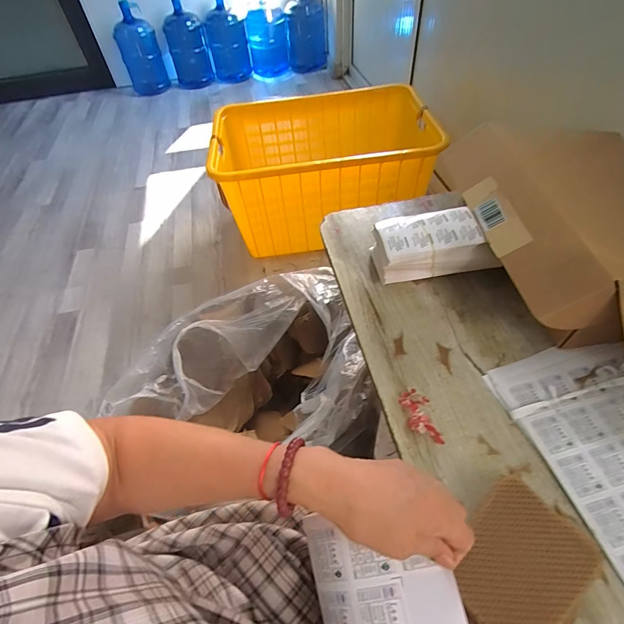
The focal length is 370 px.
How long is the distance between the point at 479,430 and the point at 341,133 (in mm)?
1424

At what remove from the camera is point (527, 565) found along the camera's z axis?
323mm

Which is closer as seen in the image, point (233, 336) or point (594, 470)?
point (594, 470)

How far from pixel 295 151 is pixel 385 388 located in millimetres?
1386

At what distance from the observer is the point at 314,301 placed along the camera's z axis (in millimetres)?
744

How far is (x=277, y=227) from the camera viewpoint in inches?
52.68

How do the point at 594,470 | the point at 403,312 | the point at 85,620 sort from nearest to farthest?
the point at 85,620 → the point at 594,470 → the point at 403,312

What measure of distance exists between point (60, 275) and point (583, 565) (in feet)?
5.842

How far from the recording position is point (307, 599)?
346 millimetres

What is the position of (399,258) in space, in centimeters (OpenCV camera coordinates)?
(12.1, -7.5, 50.4)

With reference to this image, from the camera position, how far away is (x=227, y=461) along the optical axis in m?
0.295

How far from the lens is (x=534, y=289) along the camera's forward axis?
1.427 feet

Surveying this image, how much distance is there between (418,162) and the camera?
114.4 cm

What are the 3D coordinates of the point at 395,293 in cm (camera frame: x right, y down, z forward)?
(12.9, -2.8, 56.3)

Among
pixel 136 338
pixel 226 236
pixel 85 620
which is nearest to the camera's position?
pixel 85 620

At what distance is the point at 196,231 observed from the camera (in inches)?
64.48

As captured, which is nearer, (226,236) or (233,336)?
(233,336)

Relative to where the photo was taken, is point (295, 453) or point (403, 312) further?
point (403, 312)

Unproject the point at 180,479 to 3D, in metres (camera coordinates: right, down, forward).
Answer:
(-0.106, 0.135, 0.295)

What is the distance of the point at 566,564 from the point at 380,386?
0.770 feet

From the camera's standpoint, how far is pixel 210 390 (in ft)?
2.438

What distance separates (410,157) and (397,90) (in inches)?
20.45

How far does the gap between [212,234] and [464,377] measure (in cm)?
137.7
